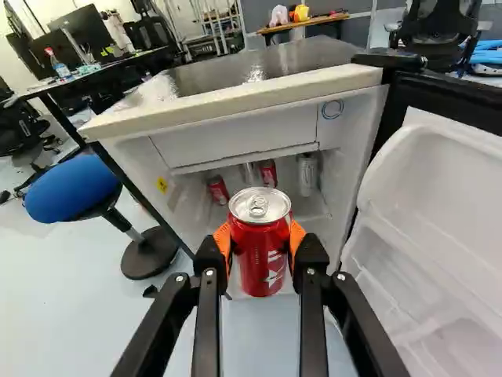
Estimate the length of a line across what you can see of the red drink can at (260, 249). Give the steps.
Physical size ≈ 12.2 cm
Edges: (260, 187), (260, 296)
Size in the image = 296 − 187 = 109 px
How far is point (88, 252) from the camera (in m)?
1.183
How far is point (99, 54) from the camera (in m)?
1.759
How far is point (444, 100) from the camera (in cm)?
18.6
